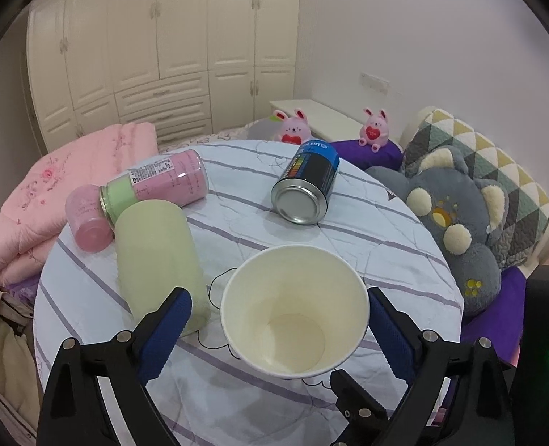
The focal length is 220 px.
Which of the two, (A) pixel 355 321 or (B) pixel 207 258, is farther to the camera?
(B) pixel 207 258

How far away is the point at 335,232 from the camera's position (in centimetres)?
25.2

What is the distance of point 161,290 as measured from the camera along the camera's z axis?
0.131 meters

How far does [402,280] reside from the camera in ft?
0.668

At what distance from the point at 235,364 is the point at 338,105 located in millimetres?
1641

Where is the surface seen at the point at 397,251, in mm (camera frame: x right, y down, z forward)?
(144, 33, 231)

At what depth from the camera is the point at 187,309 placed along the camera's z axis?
0.102m

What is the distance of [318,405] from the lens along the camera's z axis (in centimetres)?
12.3

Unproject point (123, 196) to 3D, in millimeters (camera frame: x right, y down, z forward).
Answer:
(-168, -30, 206)

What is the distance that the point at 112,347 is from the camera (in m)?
0.054

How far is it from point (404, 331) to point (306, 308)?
0.094 meters

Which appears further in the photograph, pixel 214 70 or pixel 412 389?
pixel 214 70

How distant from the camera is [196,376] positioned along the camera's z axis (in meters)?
0.136

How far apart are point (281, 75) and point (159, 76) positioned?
1.062 meters

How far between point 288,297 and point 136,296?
0.359 feet

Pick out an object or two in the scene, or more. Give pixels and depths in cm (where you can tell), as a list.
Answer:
- striped round table (244, 213): 27.0 cm
- grey plush (457, 217): 50.5 cm
- blue-and-black can (305, 185): 22.4 cm
- pink quilt (34, 192)
- pink bottle (161, 181): 22.7 cm
- pale green cylinder (153, 257): 14.5 cm

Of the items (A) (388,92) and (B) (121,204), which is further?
(A) (388,92)

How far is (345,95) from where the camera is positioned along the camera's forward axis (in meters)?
1.292
